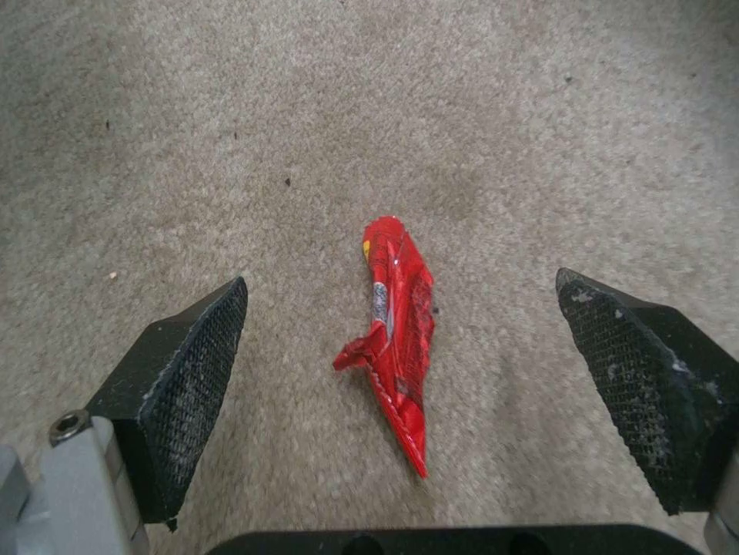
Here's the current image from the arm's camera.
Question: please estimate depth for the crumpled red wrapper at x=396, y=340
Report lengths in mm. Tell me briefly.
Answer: Approximately 138 mm.

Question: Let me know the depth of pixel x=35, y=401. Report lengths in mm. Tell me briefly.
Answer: 140 mm.

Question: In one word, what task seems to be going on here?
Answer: Cleaning

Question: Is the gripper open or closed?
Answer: The gripper is open, with its two fingers spread apart.

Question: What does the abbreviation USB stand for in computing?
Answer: Universal Serial Bus

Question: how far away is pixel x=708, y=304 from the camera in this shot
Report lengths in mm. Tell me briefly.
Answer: Around 167 mm.

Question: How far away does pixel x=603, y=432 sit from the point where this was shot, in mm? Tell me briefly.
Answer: It's about 148 mm away.

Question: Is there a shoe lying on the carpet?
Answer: No, there isn't.

